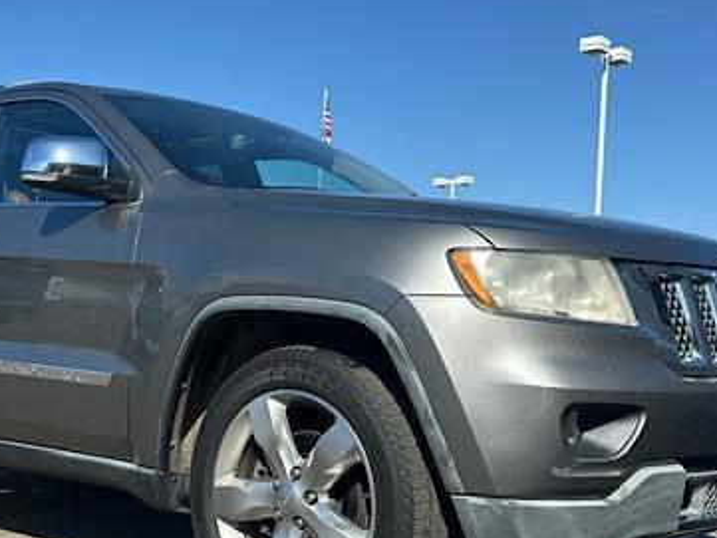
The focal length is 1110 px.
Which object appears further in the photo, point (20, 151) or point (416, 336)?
point (20, 151)

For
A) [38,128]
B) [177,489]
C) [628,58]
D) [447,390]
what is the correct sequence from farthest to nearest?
1. [628,58]
2. [38,128]
3. [177,489]
4. [447,390]

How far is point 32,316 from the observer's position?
3997 mm

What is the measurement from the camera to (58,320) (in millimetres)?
3909

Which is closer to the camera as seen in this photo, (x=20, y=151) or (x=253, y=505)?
(x=253, y=505)

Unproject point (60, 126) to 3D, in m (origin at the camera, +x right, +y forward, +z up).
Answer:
(-1.19, 4.39, 0.57)

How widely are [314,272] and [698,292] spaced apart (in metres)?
1.19

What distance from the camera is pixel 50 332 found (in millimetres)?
3934

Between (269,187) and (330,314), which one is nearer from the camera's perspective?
(330,314)

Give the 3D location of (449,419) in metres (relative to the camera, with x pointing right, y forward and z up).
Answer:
(0.25, 3.01, -0.41)

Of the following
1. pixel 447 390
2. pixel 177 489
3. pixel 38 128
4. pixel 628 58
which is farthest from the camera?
pixel 628 58

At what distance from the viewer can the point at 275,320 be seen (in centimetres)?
354

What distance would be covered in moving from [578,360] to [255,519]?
1.12m

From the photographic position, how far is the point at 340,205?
136 inches

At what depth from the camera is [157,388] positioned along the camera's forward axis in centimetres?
358

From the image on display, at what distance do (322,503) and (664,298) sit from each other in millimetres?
1171

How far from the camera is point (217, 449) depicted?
345 cm

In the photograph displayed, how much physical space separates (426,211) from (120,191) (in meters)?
1.18

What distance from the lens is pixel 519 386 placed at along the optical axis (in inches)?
116

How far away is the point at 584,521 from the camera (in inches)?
117

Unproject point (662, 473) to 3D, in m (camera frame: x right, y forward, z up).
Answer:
(0.83, 3.07, -0.56)

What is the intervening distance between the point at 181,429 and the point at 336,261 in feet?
2.86

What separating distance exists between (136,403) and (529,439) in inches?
54.2
